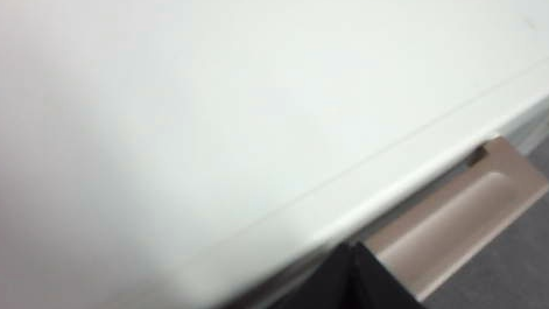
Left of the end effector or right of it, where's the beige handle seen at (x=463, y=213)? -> right
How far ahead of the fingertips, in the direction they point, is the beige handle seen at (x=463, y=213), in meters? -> 0.045 meters
